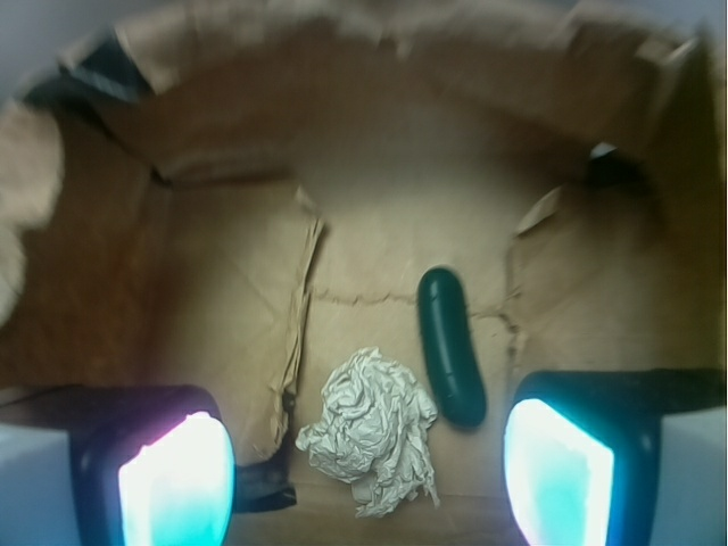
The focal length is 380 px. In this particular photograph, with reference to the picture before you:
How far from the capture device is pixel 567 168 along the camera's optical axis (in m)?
0.187

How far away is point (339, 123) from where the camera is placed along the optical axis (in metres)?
0.190

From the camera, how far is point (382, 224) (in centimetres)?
20.0

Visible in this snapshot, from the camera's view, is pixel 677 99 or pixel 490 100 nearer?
pixel 677 99

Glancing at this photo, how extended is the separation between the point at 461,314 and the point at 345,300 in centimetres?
5.7

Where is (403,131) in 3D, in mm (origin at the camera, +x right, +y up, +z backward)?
(30, 77, -194)

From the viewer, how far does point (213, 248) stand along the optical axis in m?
0.204

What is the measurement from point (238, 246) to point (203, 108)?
0.070m

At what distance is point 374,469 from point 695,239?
5.79 inches

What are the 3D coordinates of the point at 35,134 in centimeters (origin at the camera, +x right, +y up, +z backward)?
(-9.4, 4.4, -10.5)

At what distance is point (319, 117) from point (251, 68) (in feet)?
0.174

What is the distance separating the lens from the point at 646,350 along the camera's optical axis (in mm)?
162

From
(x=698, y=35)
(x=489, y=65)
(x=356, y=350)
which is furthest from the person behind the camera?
(x=356, y=350)

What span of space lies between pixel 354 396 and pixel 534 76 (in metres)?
0.135

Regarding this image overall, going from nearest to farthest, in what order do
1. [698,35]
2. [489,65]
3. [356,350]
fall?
[698,35], [489,65], [356,350]

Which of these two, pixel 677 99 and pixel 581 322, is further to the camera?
pixel 581 322

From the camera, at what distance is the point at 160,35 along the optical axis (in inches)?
4.46

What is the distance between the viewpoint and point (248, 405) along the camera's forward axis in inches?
7.08

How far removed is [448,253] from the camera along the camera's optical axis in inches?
7.59

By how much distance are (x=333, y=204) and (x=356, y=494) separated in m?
0.141

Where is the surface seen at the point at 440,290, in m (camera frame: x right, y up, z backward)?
(0.044, -0.006, -0.176)

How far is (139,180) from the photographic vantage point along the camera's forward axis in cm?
18.6

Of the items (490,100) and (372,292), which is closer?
(490,100)
